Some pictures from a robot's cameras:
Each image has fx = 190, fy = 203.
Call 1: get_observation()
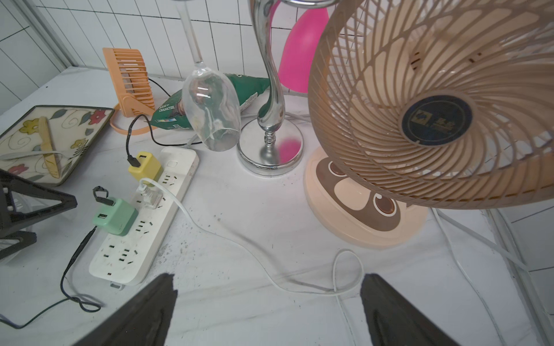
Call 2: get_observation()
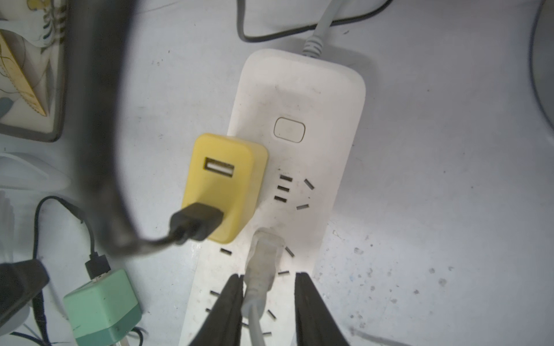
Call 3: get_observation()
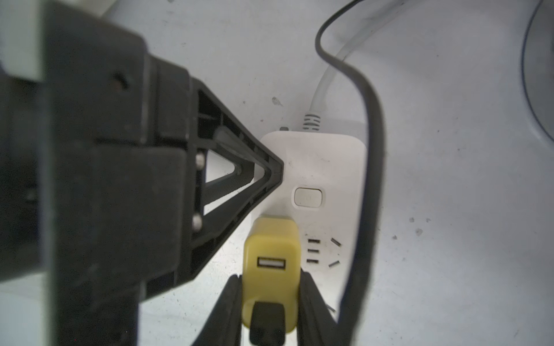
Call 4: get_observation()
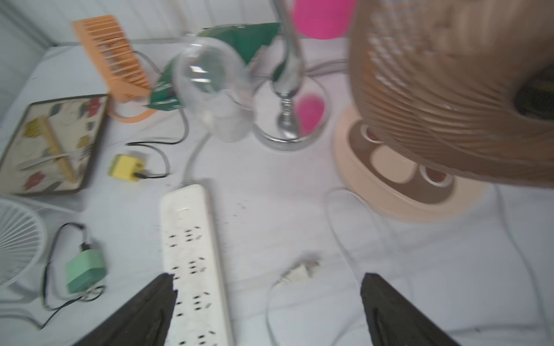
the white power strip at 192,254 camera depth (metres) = 0.285
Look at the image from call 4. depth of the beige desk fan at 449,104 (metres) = 0.142
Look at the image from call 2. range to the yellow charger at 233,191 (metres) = 0.076
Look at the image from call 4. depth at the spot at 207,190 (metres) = 0.334
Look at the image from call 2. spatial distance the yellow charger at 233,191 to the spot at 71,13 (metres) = 0.195
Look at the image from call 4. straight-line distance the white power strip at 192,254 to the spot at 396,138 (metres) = 0.294
